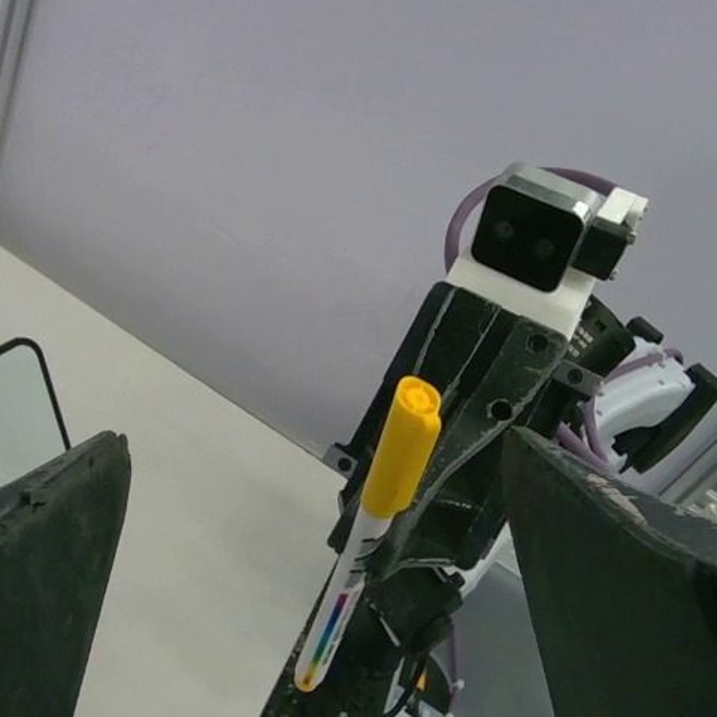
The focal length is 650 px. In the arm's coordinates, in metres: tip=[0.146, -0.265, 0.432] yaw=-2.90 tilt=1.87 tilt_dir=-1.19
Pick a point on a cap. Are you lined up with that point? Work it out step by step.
Cap: at (404, 445)
Going straight down, the gripper lands: below the image
Error right in the image ≈ 0.024 m
Error up in the image ≈ 0.011 m
Image right, in the arm's axes = (cos(yaw), sin(yaw)) = (cos(-2.90), sin(-2.90)) = (-0.971, -0.239)
Image up, in the arm's axes = (-sin(yaw), cos(yaw)) = (0.239, -0.971)
Move = error right × image right + error up × image up = 0.024 × (-0.971, -0.239) + 0.011 × (0.239, -0.971) = (-0.021, -0.016) m
Target = tip + move = (0.146, -0.265) + (-0.021, -0.016) = (0.125, -0.281) m
Distance to move = √((-0.021)² + (-0.016)²) = 0.026 m
Lined up (within 0.02 m)? 0.026 ≥ 0.02, so no
